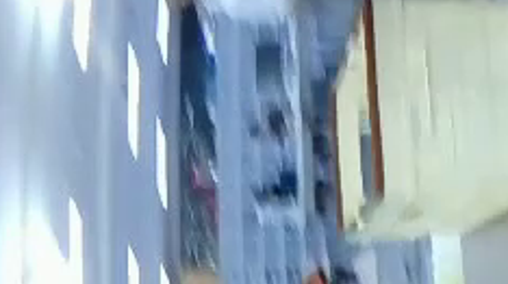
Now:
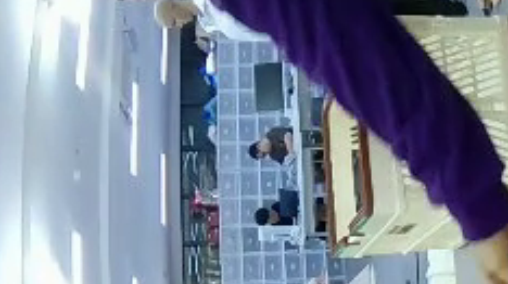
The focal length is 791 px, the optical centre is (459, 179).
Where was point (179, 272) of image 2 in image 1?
[177, 253]
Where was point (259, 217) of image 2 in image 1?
[258, 200]
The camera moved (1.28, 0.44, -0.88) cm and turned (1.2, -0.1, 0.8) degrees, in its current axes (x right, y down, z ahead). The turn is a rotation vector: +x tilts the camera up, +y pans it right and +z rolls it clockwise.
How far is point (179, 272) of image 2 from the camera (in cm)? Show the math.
In image 1: (177, 253)
Lens distortion: too large to triangulate
Estimated depth ≈ 458.3 cm
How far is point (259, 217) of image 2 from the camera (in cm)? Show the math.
In image 1: (258, 200)
Lens distortion: small
With the camera's turn undone = (258, 200) rotated by (-1.2, 0.1, -0.8) degrees = (260, 219)
Shift in y = 219 - 217 = 2 px, too small to triangulate
Estimated depth ≈ 469.5 cm
